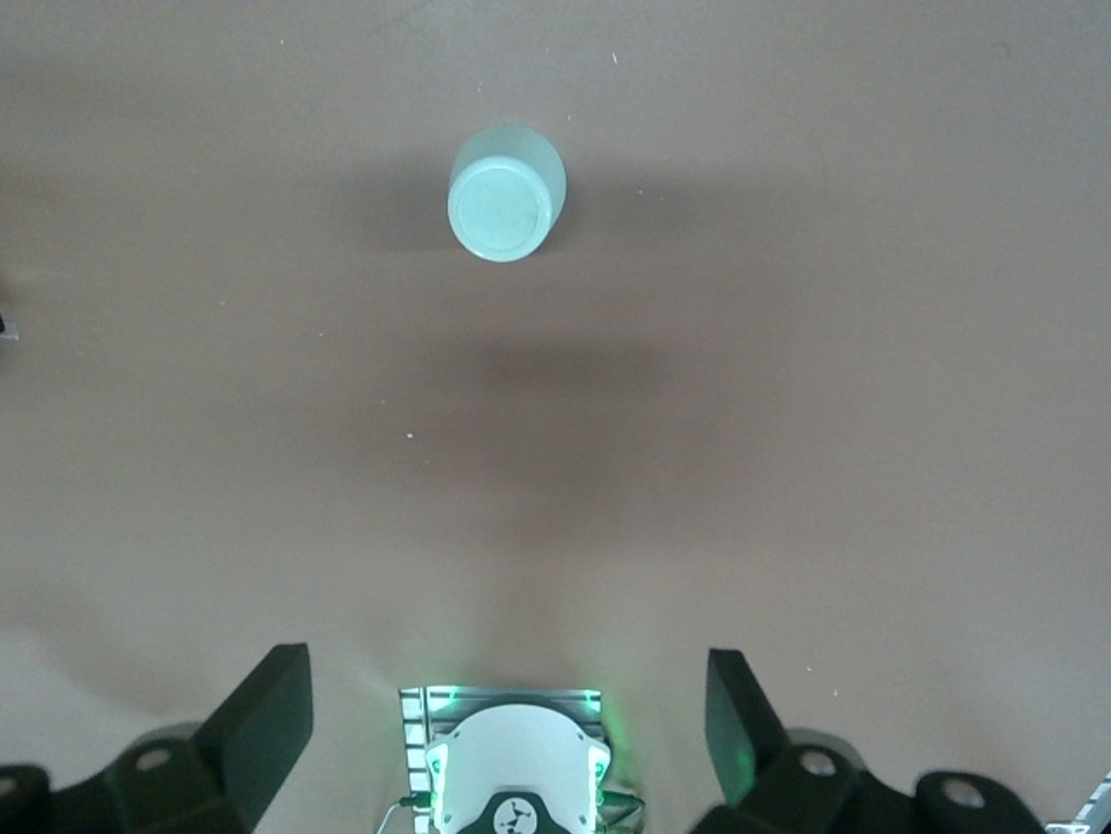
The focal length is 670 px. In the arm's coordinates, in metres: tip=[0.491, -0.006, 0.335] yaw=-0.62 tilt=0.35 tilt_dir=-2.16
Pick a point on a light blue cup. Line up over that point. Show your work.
Light blue cup: pixel (507, 191)
Spot straight below the gripper: (533, 289)
Error right in the image ≈ -0.012 m
Error up in the image ≈ 0.076 m
Image right, in the arm's axes = (cos(yaw), sin(yaw)) = (cos(-0.62), sin(-0.62)) = (0.814, -0.581)
Image up, in the arm's axes = (-sin(yaw), cos(yaw)) = (0.581, 0.814)
Move = error right × image right + error up × image up = -0.012 × (0.814, -0.581) + 0.076 × (0.581, 0.814) = (0.034, 0.069) m
Target = tip + move = (0.491, -0.006) + (0.034, 0.069) = (0.525, 0.063) m
Distance to move = √(0.034² + 0.069²) = 0.077 m
Lined up before moving (within 0.02 m)? 0.077 ≥ 0.02, so no
